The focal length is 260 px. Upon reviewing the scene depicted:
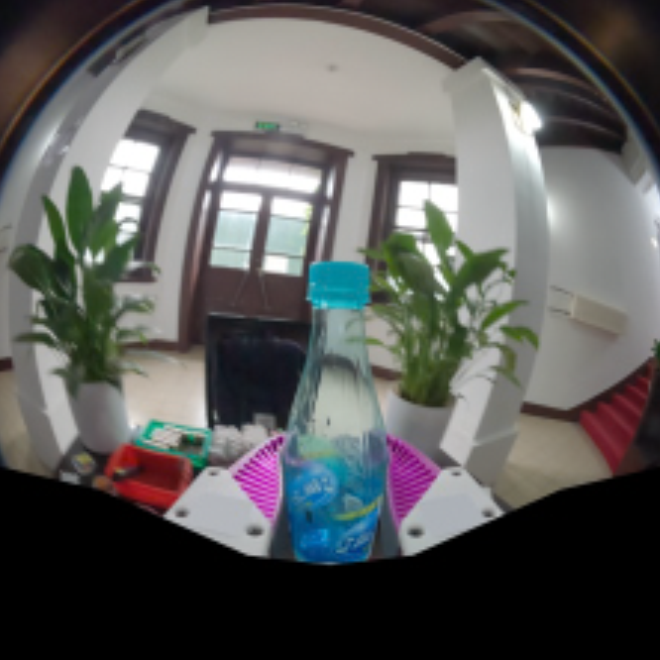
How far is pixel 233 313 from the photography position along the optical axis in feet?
10.66

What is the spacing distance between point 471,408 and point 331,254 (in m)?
2.51

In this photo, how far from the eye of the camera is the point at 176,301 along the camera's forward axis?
8.878ft

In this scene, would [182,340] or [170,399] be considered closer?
[170,399]

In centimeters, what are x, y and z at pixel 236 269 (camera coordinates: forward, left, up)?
(314.8, 121.2, 78.7)

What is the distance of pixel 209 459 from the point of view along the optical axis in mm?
348

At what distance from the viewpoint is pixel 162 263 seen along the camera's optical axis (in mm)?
2556

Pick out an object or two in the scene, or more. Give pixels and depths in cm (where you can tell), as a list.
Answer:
- dark double door [272,251]: 323.8 cm
- clear plastic water bottle [334,414]
- light blue cap [340,286]
- blue label [334,509]

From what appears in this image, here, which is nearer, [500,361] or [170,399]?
[500,361]

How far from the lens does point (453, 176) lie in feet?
8.00

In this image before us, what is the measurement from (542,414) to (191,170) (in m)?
4.92

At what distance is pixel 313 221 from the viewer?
127.42 inches

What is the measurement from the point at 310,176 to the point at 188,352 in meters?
2.79

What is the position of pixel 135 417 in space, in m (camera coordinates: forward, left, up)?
(1.230, 1.246, -0.563)

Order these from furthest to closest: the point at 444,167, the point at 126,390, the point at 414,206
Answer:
the point at 414,206, the point at 444,167, the point at 126,390

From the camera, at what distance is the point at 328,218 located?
2.99 metres

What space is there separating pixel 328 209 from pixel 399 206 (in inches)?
36.34

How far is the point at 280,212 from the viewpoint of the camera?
10.351 feet
